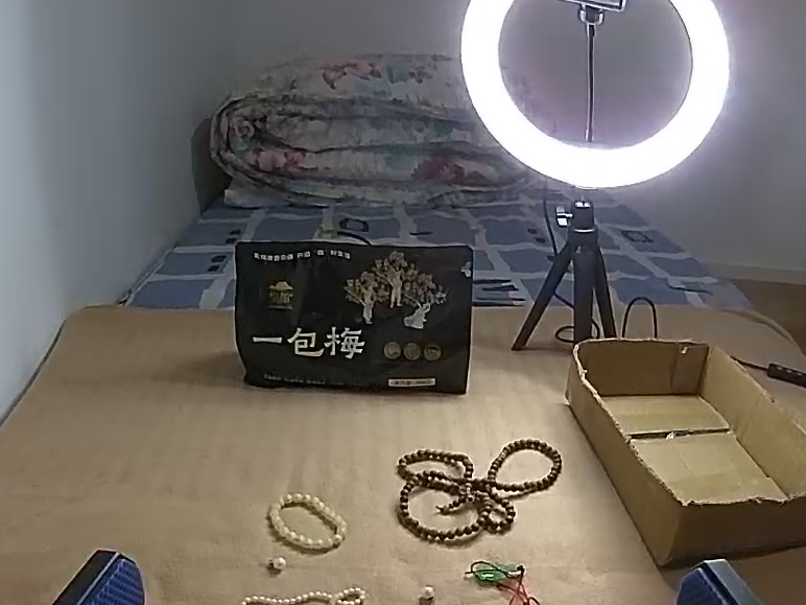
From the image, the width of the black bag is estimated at 145 millimetres.
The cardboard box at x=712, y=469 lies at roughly 538 millimetres from the camera.
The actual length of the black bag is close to 237 millimetres.
